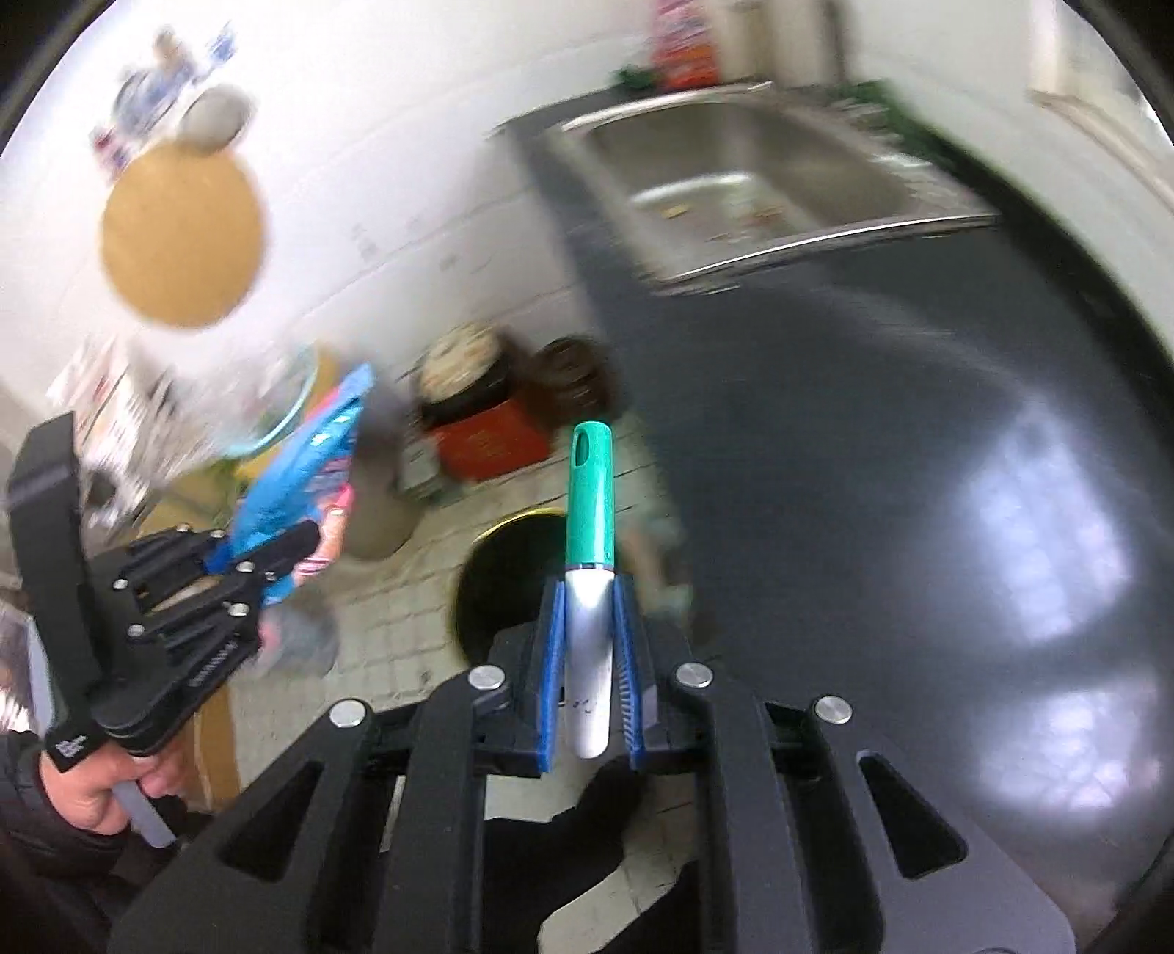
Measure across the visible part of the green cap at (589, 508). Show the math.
Real size ≈ 4.3 cm
Edges: (589, 421), (589, 563)
Size in pixels = 563 - 421 = 142 px
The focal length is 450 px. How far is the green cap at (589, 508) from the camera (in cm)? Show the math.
Depth = focal length * real size / size in pixels = 450 * 4.3 / 142 = 13.6 cm
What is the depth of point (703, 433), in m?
0.25
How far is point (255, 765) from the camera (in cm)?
98.7
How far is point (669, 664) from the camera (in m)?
0.08
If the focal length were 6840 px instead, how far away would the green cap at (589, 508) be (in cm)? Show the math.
Depth = focal length * real size / size in pixels = 6840 * 4.3 / 142 = 207.1 cm
